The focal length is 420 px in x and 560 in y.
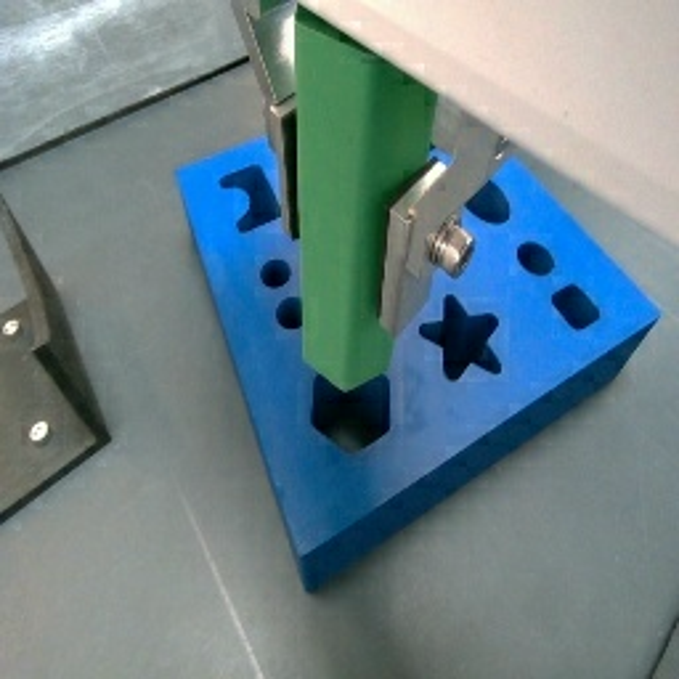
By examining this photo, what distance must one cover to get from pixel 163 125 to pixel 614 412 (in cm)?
42.9

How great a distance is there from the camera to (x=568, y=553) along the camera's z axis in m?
0.222

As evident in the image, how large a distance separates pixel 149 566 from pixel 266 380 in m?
0.099

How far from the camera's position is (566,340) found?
0.227 m

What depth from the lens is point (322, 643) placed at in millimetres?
203

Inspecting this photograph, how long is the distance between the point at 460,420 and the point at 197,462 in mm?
152

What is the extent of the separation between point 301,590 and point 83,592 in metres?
0.113

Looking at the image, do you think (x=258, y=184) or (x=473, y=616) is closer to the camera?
(x=473, y=616)

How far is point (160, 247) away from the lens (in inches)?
13.09

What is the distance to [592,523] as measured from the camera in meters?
0.229

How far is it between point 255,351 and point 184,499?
79 mm

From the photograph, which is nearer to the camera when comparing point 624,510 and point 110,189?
point 624,510

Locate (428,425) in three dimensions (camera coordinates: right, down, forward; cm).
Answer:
(4.7, 3.2, 20.3)

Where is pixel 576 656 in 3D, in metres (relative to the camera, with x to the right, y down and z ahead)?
(0.120, 0.116, 0.200)

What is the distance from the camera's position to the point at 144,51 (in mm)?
425

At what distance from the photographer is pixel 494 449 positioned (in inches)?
8.89

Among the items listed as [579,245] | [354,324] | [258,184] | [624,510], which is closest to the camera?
[354,324]

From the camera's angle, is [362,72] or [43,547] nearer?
[362,72]

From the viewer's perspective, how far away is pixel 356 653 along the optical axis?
20.1 cm

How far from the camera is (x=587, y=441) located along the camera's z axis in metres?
0.252

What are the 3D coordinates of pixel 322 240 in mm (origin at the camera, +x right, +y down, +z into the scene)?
(-3, -23, 129)

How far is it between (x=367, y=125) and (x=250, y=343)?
14.2 cm

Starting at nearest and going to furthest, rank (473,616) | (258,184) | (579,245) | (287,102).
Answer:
(287,102)
(473,616)
(579,245)
(258,184)
